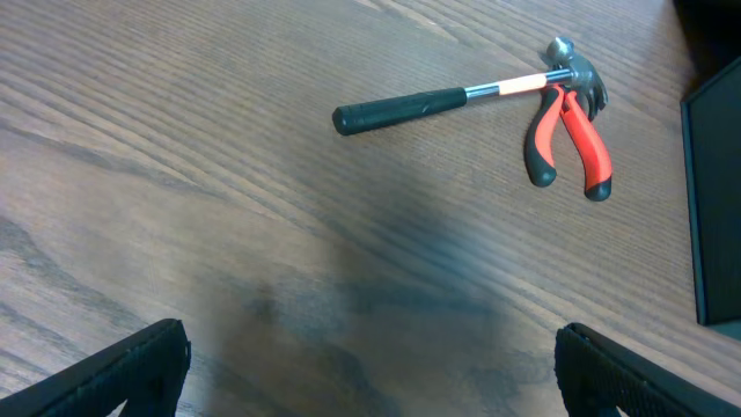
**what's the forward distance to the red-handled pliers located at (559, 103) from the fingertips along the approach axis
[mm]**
Something like 179mm.

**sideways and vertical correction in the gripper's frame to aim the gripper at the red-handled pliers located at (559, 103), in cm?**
The in-plane displacement from the gripper axis to the red-handled pliers located at (559, 103) amounts to 12.2cm to the right and 2.7cm up.

